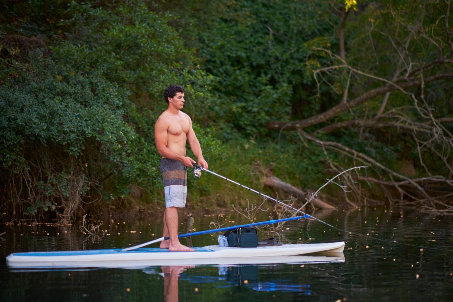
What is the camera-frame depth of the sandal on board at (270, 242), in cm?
1679.7
